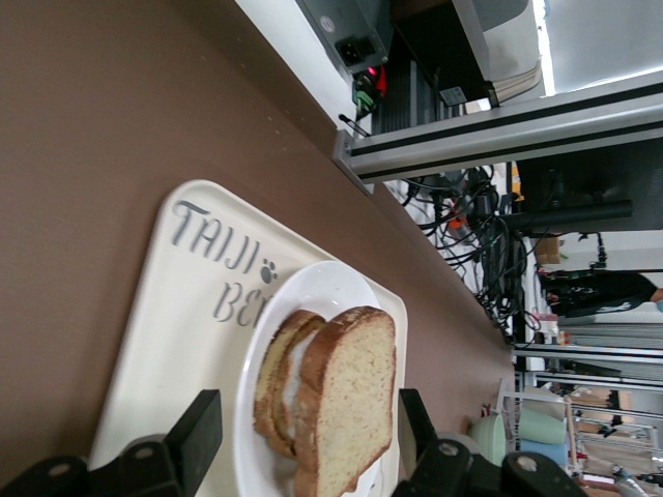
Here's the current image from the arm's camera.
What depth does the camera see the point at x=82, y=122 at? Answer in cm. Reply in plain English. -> 21 cm, roughly.
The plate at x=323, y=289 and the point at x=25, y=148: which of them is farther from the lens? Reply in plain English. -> the plate at x=323, y=289
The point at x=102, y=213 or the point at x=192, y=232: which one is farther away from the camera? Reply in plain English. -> It's the point at x=192, y=232.
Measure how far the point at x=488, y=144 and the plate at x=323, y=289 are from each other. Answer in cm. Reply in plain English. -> Around 20 cm, point to point.
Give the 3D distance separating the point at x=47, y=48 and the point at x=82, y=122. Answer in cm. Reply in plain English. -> It comes to 4 cm.
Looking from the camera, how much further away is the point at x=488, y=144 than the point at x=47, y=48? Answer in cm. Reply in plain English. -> About 18 cm.
